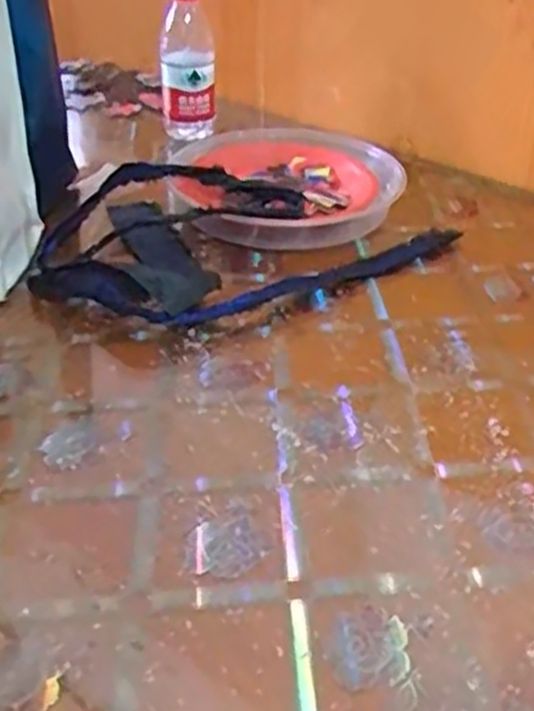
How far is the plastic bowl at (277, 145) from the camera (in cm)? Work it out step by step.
Edge pixels: (168, 186), (406, 186)
Real size ≈ 24.2 cm
Size in pixels = 406 − 168 = 238 px
Focal length ≈ 810 px
Distance = focal length × real size / size in pixels = 810 × 24.2 / 238 = 82.4 cm
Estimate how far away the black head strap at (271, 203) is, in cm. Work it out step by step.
Edge pixels: (29, 288), (459, 231)
Real size ≈ 39.3 cm
Size in pixels = √((459 − 29)² + (288 − 231)²) = 434 px
Distance = focal length × real size / size in pixels = 810 × 39.3 / 434 = 73.3 cm
